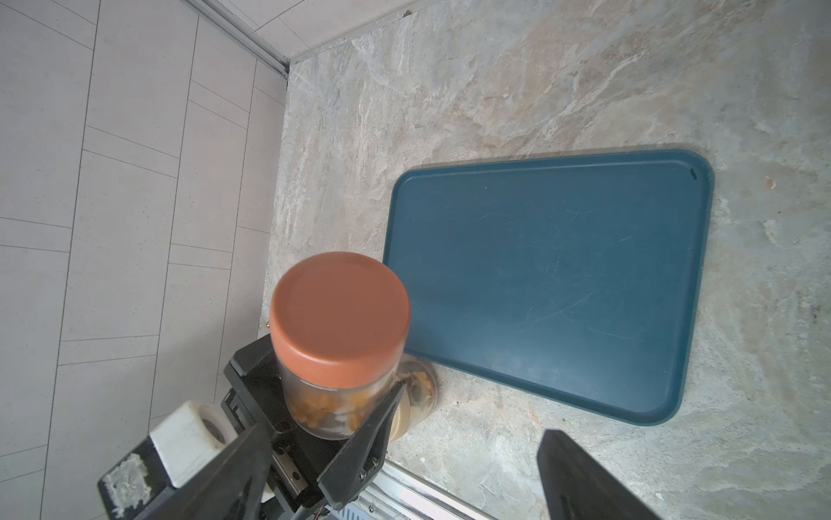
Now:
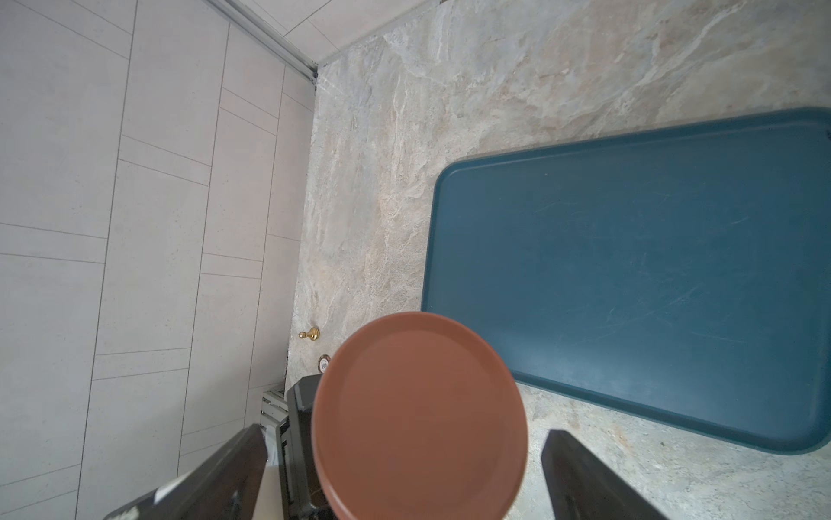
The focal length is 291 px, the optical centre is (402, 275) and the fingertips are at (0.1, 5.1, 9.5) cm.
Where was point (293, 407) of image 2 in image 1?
[235, 377]
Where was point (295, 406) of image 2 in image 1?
[237, 375]
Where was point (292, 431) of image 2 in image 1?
[240, 394]
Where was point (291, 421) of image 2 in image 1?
[236, 389]
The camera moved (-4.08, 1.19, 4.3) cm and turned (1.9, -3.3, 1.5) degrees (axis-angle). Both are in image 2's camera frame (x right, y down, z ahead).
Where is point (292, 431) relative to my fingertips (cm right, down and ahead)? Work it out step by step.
Same point in image 1: (240, 394)
Lens distortion: small
Without the rotation = (240, 394) rotated by (-1.9, 3.3, -1.5) degrees = (262, 406)
Parallax in x = 262 − 292 = -30 px
Pixels from centre = 262 − 402 = -140 px
Depth = (focal length × move right − pixels from centre × move ahead) / parallax = (291 × (-4.08) − (-140) × 4.3) / (-30) = (-1187.28 − (-602)) / (-30) = -585.28 / (-30) = 19.5 cm
Right of the camera ≈ -7.4 cm
Down from the camera ≈ 9.7 cm
Offset = (right, down, depth) − fingertips = (-7.4, 9.7, 19.5) − (0.1, 5.1, 9.5) = (-7.5, 4.6, 10.0) cm
Would the fingertips close on that exact spot? no
